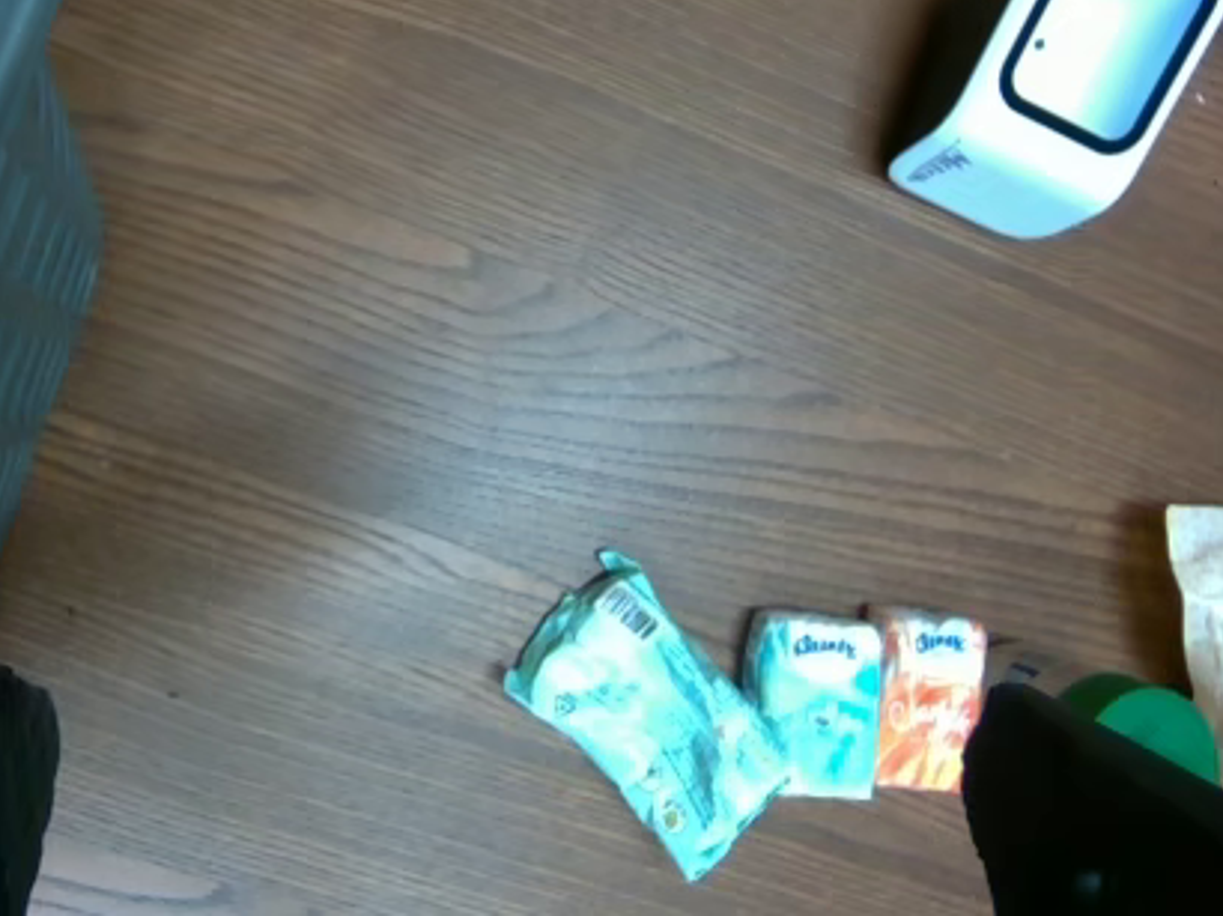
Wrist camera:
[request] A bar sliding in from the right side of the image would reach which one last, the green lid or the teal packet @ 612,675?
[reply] the teal packet
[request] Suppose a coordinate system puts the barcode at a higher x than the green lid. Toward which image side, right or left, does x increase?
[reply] left
